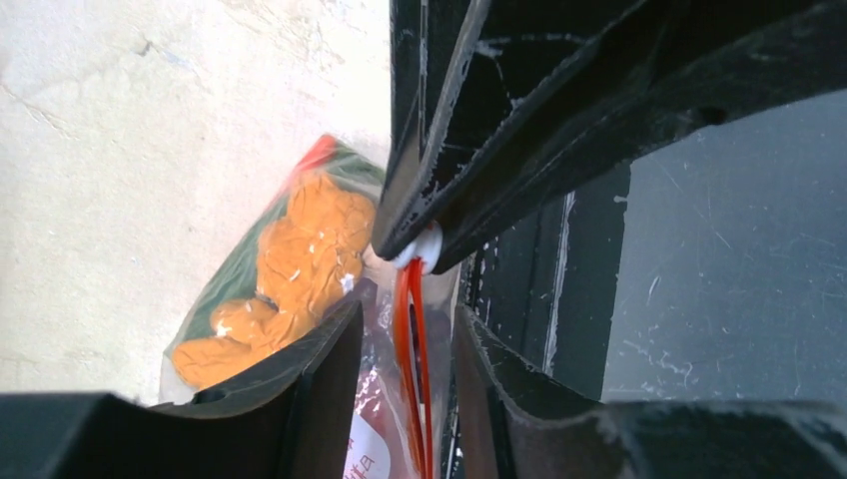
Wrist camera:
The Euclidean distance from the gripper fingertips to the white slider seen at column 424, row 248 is 41 millimeters.
